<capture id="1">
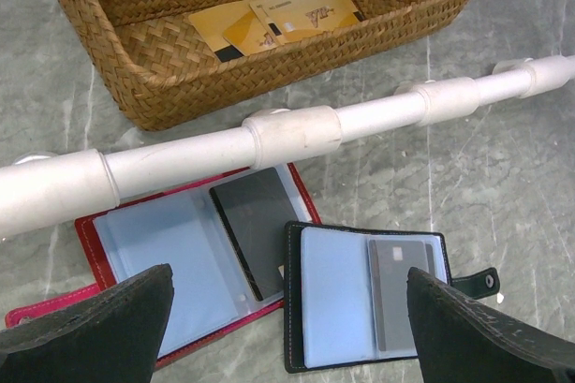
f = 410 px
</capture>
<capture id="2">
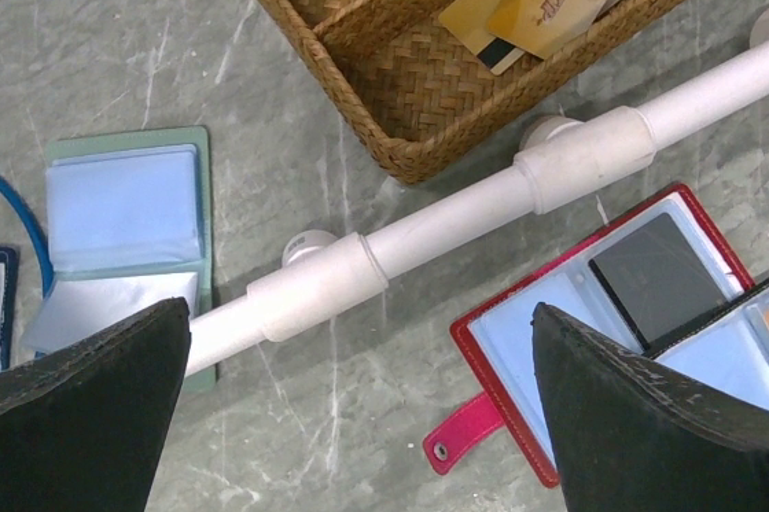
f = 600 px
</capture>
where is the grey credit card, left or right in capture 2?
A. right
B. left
A
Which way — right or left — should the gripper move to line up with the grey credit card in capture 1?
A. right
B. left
A
